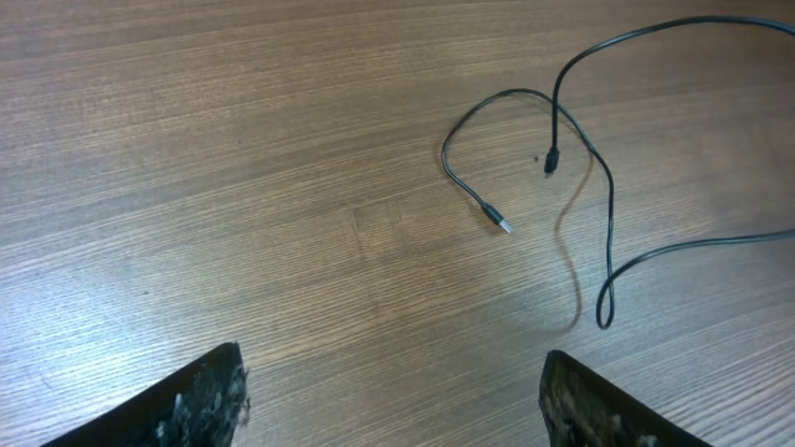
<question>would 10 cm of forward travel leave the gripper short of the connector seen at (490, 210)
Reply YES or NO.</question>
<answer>YES</answer>
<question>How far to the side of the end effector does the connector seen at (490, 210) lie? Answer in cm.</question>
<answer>right 8.0</answer>
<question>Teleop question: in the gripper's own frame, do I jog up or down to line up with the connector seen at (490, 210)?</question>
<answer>down</answer>
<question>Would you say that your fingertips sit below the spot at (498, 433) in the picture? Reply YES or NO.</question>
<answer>NO</answer>
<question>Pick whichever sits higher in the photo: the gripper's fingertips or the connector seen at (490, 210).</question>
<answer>the connector seen at (490, 210)</answer>
